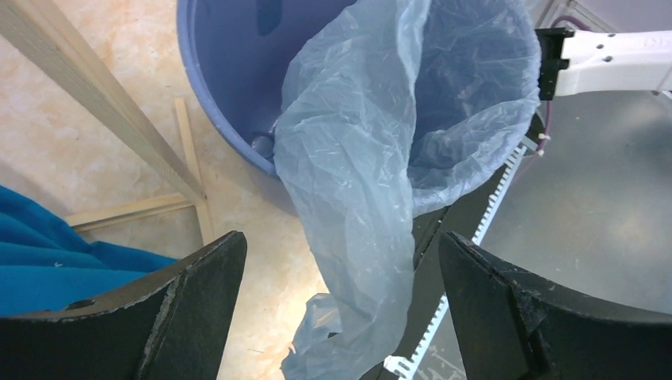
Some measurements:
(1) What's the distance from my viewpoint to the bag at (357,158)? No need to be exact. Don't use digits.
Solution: one hundred sixty-eight millimetres
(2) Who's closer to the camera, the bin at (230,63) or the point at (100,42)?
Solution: the bin at (230,63)
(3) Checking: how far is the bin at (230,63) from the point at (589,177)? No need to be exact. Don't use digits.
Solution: five hundred eighty-nine millimetres
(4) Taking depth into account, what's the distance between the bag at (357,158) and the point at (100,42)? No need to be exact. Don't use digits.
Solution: four hundred eighty-seven millimetres
